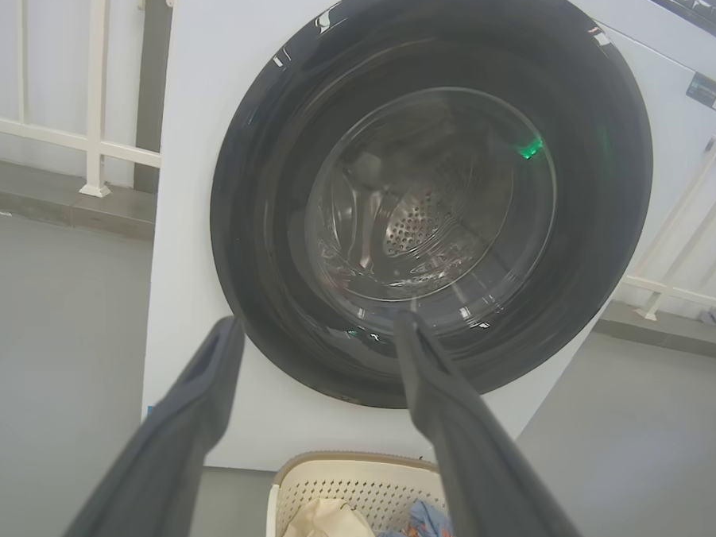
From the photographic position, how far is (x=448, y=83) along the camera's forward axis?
37.4 centimetres

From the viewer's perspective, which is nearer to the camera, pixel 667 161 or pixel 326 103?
pixel 326 103

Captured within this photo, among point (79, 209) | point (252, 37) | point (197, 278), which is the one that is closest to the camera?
point (252, 37)

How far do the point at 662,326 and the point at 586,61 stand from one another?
5.114ft

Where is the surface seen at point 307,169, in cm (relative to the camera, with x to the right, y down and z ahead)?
(-5.0, -9.7, 38.4)

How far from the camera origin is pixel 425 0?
0.31 m

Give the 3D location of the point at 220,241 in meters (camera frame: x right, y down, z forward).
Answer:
(-0.132, -0.025, 0.369)

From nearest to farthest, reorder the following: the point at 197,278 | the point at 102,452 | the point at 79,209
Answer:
the point at 197,278 < the point at 102,452 < the point at 79,209

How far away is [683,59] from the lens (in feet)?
1.32

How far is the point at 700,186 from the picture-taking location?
1377 mm

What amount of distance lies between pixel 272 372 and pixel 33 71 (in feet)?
3.43

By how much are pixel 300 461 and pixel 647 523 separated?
71.1 cm

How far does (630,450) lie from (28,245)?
1.51 meters

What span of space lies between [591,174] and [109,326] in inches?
32.69

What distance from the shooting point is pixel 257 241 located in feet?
1.25

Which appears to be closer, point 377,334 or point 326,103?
point 326,103

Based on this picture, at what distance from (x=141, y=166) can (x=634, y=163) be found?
3.745ft

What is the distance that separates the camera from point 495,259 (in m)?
0.51

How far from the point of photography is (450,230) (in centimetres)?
49.3

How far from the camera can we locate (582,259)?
0.47 meters

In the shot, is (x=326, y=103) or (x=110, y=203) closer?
(x=326, y=103)

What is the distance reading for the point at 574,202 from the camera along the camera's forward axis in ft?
1.45

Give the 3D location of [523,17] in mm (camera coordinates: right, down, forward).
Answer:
(138, -210, 330)
